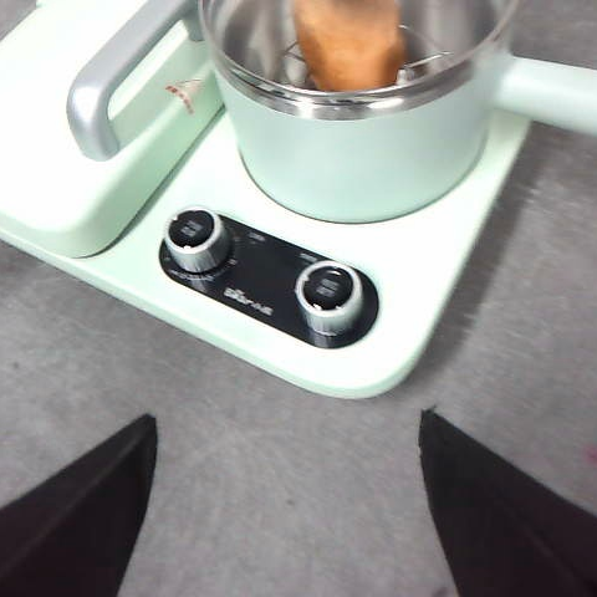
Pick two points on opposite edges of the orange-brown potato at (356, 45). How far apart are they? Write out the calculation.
Actual size ≈ 5.5 cm
Endpoints: (300, 45), (403, 45)
Size in pixels = 403 − 300 = 103 px
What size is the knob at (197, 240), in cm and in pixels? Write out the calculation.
Actual size ≈ 3.5 cm
Endpoints: (183, 212), (211, 267)
Size in pixels = √((211 − 183)² + (267 − 212)²) = 62 px
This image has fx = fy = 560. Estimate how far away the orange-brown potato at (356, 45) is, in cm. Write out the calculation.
Depth = focal length × actual size ÷ size in pixels = 560 × 5.5 ÷ 103 = 29.9 cm
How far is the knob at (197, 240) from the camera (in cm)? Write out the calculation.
Depth = focal length × actual size ÷ size in pixels = 560 × 3.5 ÷ 62 = 31.6 cm
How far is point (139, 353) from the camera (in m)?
0.362
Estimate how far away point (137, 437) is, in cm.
10.9
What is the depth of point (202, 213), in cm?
31.4
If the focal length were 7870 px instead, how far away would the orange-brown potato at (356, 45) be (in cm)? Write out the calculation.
Depth = focal length × actual size ÷ size in pixels = 7870 × 5.5 ÷ 103 = 420.2 cm
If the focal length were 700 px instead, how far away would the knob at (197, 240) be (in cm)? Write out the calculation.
Depth = focal length × actual size ÷ size in pixels = 700 × 3.5 ÷ 62 = 39.5 cm
